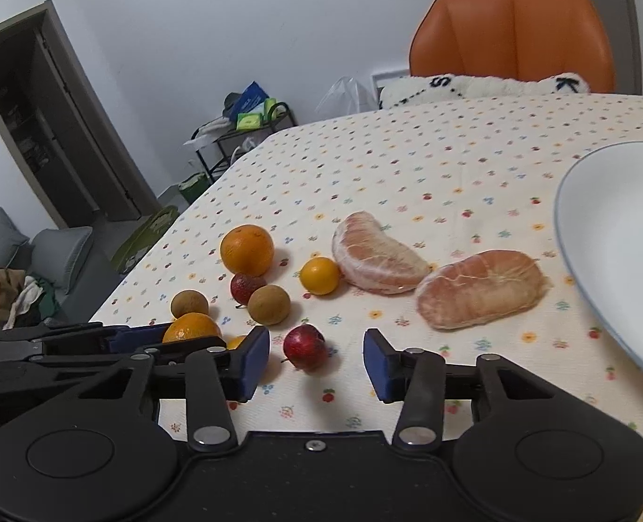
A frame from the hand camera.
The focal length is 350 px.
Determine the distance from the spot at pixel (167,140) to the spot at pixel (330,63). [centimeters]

It's about 140.2 centimeters.

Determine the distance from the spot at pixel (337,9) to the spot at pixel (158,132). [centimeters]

It's about 161.9 centimeters.

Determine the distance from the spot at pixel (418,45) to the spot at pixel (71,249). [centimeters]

It's about 149.2 centimeters.

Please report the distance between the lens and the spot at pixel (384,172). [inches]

Somewhere near 12.7 inches.

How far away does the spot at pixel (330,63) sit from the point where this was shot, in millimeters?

1560 millimeters.

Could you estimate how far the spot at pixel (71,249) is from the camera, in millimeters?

Estimated at 1240 millimeters.

